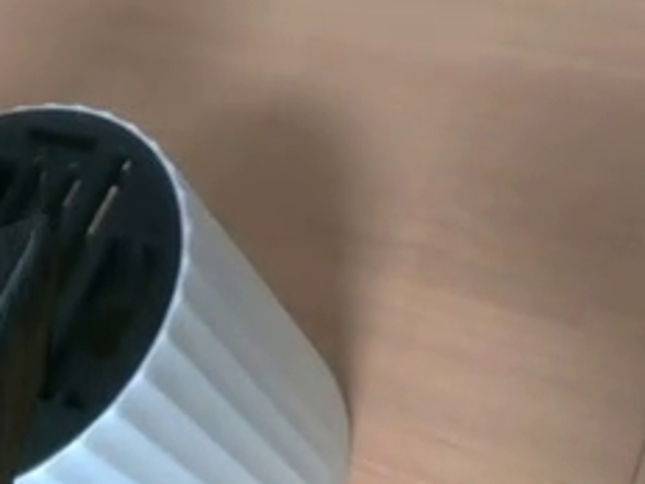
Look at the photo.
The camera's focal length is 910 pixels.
Depth comparison of pixel (151, 418) and pixel (546, 112): the farther is pixel (546, 112).
The image puts pixel (73, 162) at a depth of 0.291 m.
By my estimate, pixel (323, 168) is 0.514 m from the camera.
The distance between the lens and pixel (524, 268) is 0.449 m.
In the depth comparison of pixel (376, 45) and pixel (529, 404), the closer one is pixel (529, 404).
The direct distance between pixel (546, 112) and pixel (524, 268) works out to 0.096 m.
The segment joining pixel (529, 404) and pixel (73, 162) has a length of 0.234 m.
